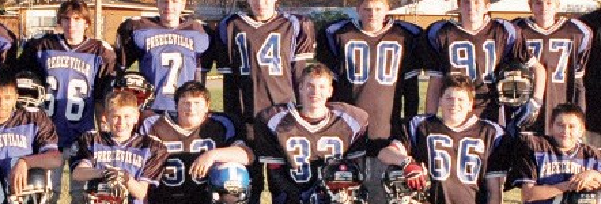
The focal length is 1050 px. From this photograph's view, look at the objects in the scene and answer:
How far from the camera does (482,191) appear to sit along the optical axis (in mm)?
5796

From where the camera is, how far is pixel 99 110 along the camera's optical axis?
637 cm

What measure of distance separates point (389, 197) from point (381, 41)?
48.0 inches

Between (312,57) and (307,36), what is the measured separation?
137 millimetres

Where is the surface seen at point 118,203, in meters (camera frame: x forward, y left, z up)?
(5.47, 0.95, -0.53)

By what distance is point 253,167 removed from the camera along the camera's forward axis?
625cm

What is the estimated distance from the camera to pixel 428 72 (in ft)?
20.9

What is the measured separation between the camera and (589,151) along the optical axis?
227 inches

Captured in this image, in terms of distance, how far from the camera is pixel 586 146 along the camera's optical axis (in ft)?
19.0

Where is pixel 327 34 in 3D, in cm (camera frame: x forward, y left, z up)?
(646, -16, 41)

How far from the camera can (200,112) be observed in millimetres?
5813

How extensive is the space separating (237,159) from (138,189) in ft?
1.87

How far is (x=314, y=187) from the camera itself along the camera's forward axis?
5.69 m

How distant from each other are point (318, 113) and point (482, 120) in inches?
34.5

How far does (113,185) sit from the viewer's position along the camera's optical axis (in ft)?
17.6

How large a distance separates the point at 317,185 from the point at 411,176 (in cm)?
56

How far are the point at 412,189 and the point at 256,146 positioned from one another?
99 centimetres

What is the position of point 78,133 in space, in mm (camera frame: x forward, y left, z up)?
(6250, 1336, -192)
